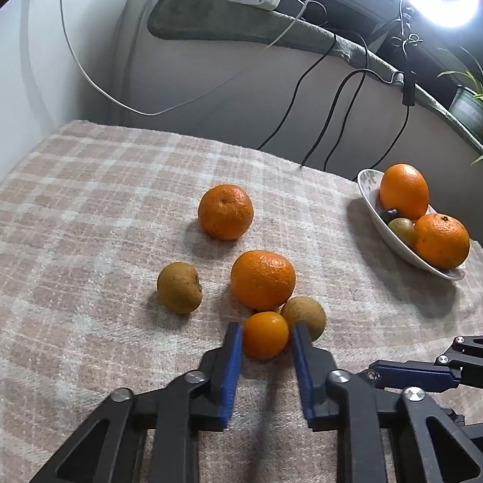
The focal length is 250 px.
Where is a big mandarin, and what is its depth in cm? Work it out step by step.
Position in the image: (262, 277)
Endpoints: (231, 273), (294, 288)
Apparent size = sqrt((294 - 231)**2 + (288 - 273)**2) = 65 px
Real size ~ 3.6 cm
Distance from the camera = focal length * real size / apparent size = 250 * 3.6 / 65 = 13.8 cm
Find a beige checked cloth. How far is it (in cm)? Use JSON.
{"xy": [58, 319], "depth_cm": 9.5}
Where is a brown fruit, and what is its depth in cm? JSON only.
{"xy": [176, 286], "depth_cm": 11.8}
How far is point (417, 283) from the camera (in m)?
0.229
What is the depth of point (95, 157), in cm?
17.8
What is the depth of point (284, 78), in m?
0.308
